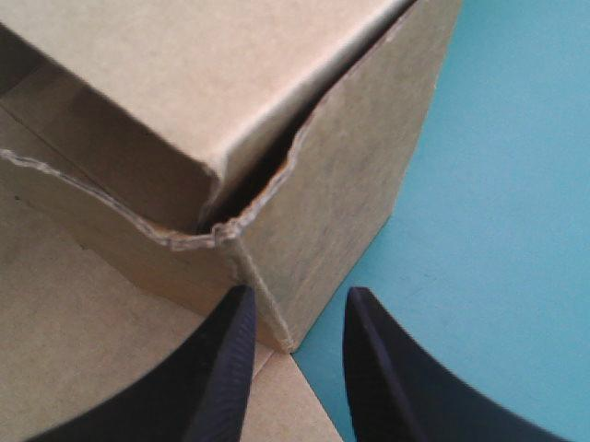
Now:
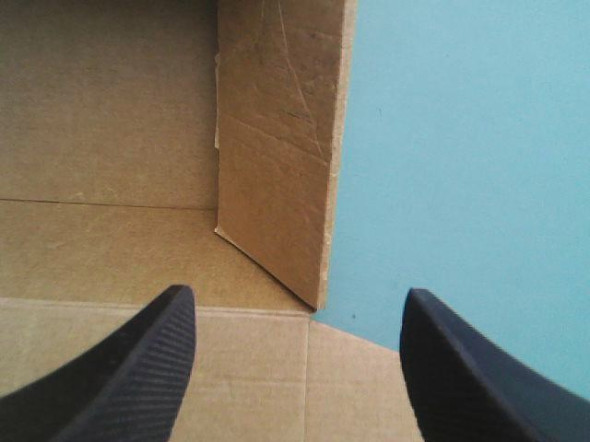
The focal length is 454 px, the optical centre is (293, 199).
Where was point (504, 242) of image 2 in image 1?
out of view
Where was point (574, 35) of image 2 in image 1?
out of view
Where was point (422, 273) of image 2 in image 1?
out of view
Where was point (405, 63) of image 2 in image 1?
out of view
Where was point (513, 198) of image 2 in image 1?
out of view
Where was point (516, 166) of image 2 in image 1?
out of view
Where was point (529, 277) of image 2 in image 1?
out of view
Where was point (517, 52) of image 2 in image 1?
out of view
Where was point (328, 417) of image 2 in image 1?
out of view
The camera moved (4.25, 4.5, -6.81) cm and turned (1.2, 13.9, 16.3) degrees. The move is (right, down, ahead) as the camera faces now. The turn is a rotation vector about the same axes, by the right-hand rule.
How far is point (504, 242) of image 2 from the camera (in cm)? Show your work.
Match in image 1: out of view, so can't triangulate
Depth ≈ 33.2 cm
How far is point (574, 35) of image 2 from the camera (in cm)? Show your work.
Match in image 1: out of view, so can't triangulate
Depth ≈ 42.8 cm
